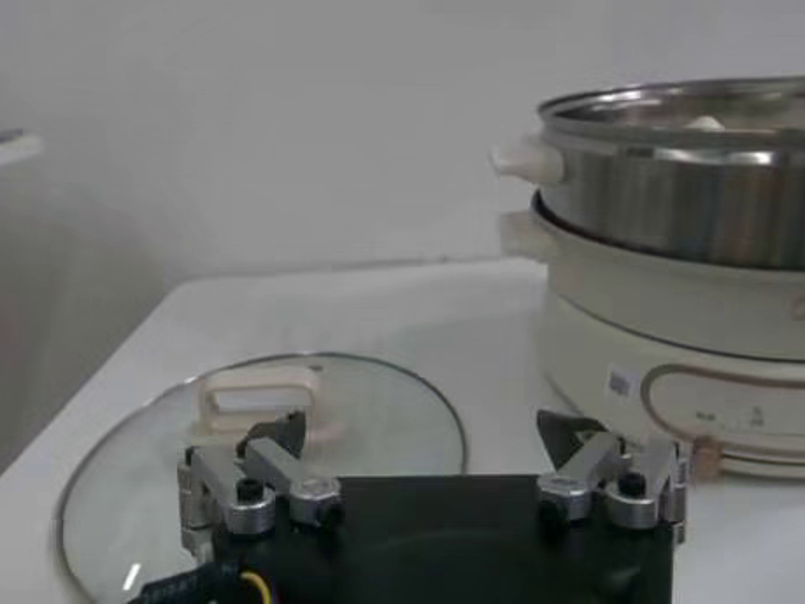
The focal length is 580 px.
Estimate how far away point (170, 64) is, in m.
0.674
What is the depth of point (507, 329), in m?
0.580
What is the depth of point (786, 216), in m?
0.291
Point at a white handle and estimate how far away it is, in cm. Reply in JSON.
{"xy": [530, 160], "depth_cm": 39.3}
